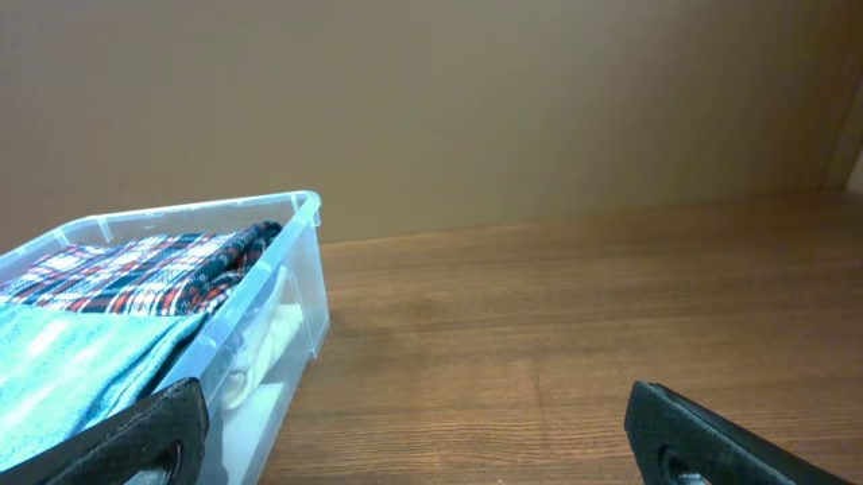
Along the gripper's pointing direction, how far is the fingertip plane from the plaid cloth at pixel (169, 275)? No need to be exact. 21 cm
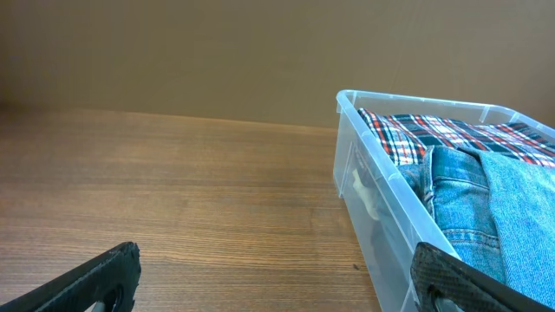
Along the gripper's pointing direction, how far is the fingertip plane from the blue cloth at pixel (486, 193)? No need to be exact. 11 cm
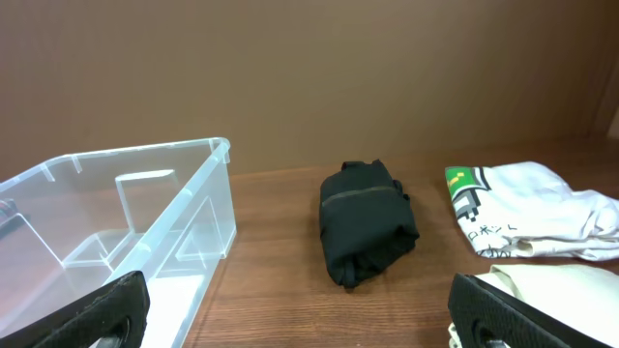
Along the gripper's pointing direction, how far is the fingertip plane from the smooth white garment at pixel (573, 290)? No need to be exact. 10 cm
